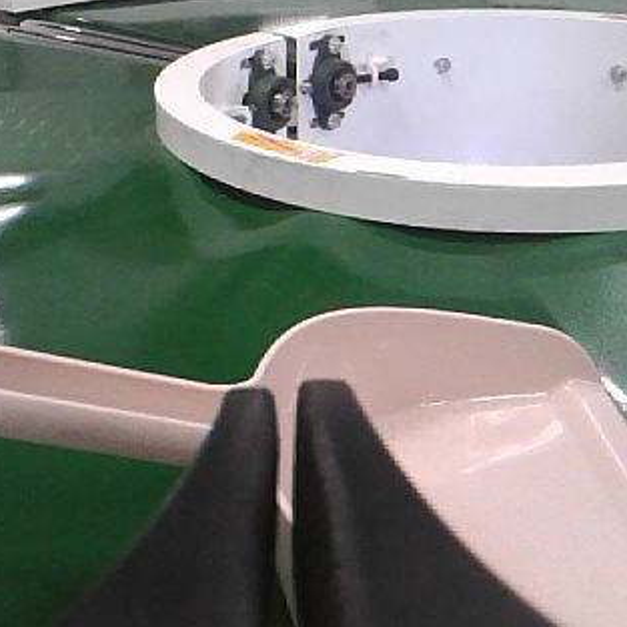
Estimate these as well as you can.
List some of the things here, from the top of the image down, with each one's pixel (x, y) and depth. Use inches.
1. black metal part: [333, 81]; 43.1 in
2. black metal part: [271, 99]; 39.7 in

